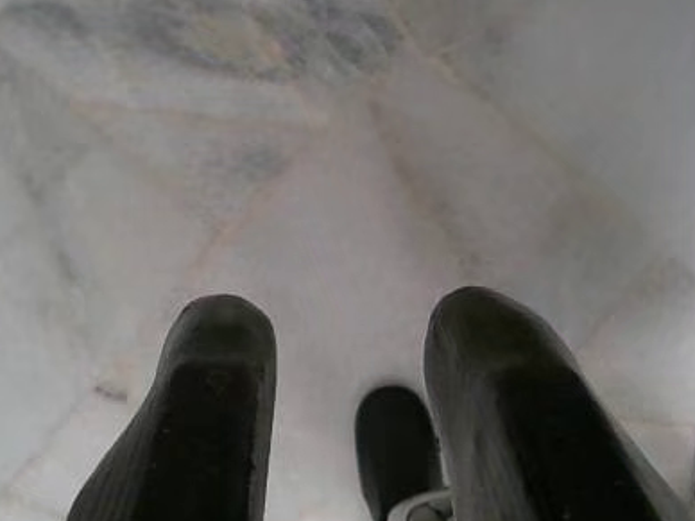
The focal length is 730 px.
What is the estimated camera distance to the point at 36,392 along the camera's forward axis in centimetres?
66.1

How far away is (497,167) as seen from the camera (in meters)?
0.671

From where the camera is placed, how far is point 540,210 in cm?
66.7

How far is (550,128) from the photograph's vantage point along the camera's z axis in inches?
26.56

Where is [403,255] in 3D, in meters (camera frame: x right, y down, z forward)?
(0.050, -0.004, 0.665)

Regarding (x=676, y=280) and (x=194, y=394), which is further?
(x=676, y=280)

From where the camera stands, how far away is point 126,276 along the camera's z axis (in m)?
0.667

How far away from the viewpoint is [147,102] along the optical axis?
68.3cm

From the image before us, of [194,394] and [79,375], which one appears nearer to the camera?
[194,394]

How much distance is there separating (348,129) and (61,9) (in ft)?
0.991

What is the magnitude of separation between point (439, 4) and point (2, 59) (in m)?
0.419

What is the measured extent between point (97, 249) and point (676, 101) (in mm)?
544

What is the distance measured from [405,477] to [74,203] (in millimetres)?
391

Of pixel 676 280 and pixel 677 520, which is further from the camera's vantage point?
pixel 676 280

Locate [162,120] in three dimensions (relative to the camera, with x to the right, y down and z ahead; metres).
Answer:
(-0.174, -0.131, 0.681)

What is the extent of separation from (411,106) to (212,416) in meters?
0.633

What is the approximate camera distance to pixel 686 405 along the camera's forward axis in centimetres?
64.9

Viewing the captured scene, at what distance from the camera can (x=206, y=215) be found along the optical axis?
671mm

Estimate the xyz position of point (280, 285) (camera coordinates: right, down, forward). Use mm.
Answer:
(-61, 23, 663)

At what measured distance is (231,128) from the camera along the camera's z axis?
678 millimetres

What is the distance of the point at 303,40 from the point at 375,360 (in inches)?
11.93
